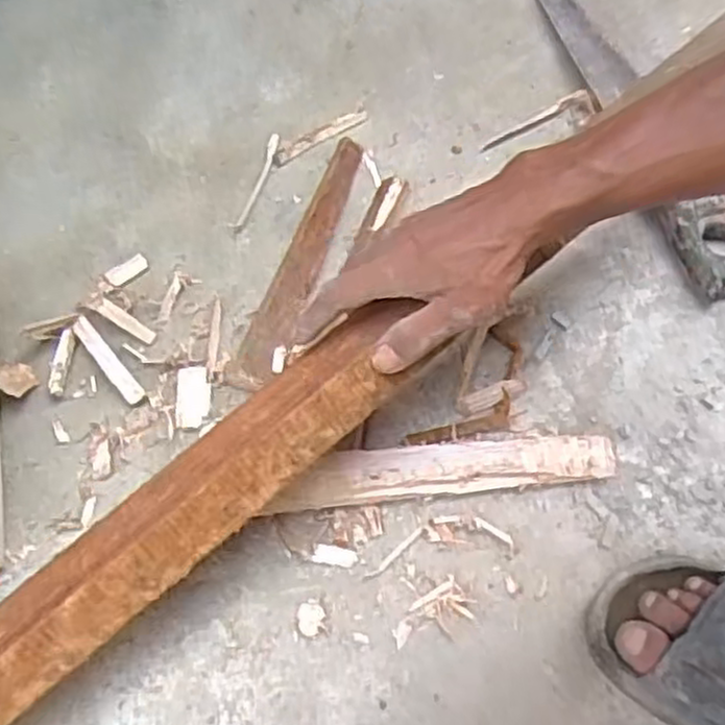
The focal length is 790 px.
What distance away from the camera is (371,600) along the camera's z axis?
1.818 ft

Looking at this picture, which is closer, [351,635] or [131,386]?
[351,635]

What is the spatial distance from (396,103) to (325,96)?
7.1 centimetres

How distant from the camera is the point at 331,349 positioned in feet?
1.568

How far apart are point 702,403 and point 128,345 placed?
466mm

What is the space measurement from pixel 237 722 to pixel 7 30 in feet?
2.042

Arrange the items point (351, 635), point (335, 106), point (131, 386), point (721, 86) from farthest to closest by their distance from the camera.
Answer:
point (335, 106) > point (131, 386) > point (351, 635) > point (721, 86)

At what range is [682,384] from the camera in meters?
0.650

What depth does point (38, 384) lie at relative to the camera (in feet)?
2.013

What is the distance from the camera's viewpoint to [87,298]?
0.651m

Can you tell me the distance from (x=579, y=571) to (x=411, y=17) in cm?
57.8

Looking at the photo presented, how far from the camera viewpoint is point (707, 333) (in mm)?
674

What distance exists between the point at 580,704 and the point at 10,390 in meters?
0.461

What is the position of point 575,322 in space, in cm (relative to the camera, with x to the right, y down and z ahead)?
(18.2, -3.4, 67.8)

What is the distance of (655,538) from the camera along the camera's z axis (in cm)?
58.4

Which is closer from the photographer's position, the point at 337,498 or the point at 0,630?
the point at 0,630

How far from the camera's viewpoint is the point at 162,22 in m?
0.750

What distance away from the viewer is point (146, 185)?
0.701 metres

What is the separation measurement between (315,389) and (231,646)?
206 millimetres

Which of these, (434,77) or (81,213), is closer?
(81,213)

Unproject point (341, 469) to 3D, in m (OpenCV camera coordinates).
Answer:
(-0.015, 0.077, 0.571)

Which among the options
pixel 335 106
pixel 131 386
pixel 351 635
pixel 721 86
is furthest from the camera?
pixel 335 106

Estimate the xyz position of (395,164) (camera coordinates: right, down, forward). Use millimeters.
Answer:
(31, -189, 746)
